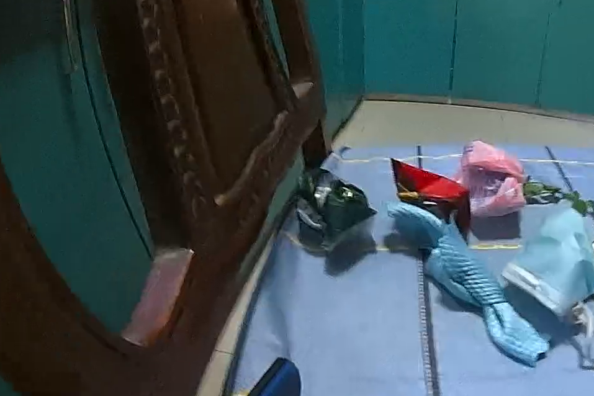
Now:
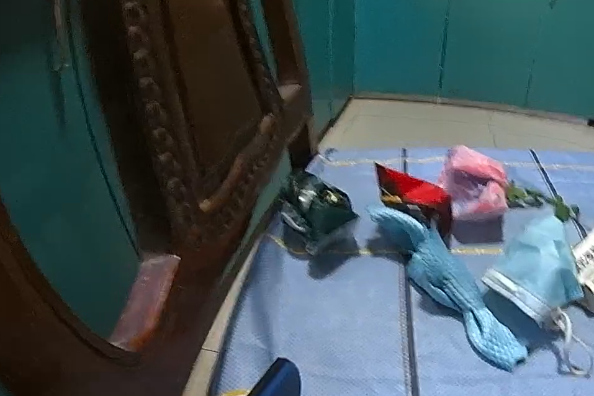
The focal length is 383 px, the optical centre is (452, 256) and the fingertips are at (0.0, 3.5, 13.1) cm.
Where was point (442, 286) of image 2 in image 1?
[462, 281]
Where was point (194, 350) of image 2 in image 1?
[208, 347]
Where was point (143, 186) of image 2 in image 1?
[156, 182]
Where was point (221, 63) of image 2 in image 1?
[235, 59]
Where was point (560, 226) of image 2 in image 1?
[580, 219]
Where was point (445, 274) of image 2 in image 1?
[465, 269]
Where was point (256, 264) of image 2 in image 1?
[271, 261]
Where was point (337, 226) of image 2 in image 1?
[353, 223]
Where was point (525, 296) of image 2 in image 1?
[546, 290]
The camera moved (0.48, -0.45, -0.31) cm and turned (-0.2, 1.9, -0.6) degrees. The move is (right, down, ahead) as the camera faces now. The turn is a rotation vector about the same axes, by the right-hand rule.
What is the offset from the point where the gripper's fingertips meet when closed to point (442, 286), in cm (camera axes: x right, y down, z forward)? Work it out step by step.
In image 1: (462, 281)
Lens distortion: small
Corrected for the turn = (462, 281) rotated by (0.2, -1.9, 0.6) degrees = (449, 280)
Shift in x = 449 - 442 = 7 px, too small to triangulate
Estimated depth ~ 26.3 cm
Right of the camera = (x - centre x) * depth / focal length = (442 - 452) * 26.3 / 383 = -0.7 cm
Down from the camera = (y - centre y) * depth / focal length = (286 - 256) * 26.3 / 383 = 2.1 cm
From the fingertips = (right, down, depth) - fingertips = (-0.7, 2.1, 26.3) - (0.0, 3.5, 13.1) = (-0.7, -1.4, 13.2) cm
Is that point where the fingertips would close? no
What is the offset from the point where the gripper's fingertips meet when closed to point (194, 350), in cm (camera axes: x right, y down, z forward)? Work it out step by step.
In image 1: (208, 347)
Lens distortion: too large to triangulate
Estimated depth ~ 15.3 cm
Right of the camera ~ -12.7 cm
Down from the camera ~ 4.6 cm
From the fingertips = (right, down, depth) - fingertips = (-12.7, 4.6, 15.3) - (0.0, 3.5, 13.1) = (-12.7, 1.1, 2.2) cm
Is that point where the fingertips would close? no
